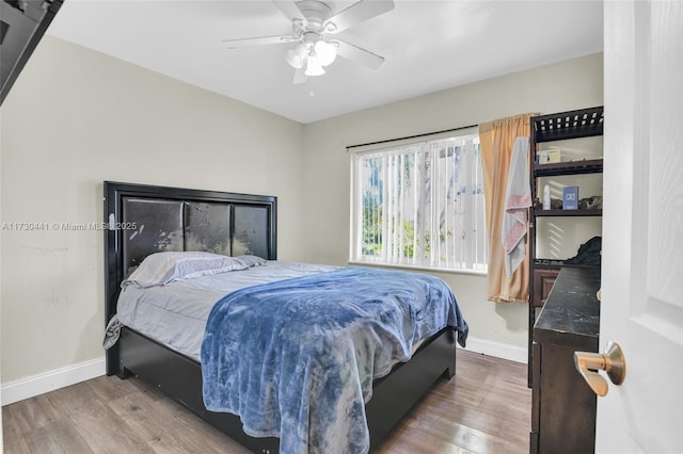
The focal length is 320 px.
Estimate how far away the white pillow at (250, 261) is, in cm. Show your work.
Edge pixels: (237, 259), (266, 260)
Actual size ≈ 30.5 cm
Apparent size = sqrt((266 - 237)^2 + (260 - 259)^2) = 29 px
Distance from the camera = focal length * actual size / apparent size = 320 * 30.5 / 29 = 336.6 cm
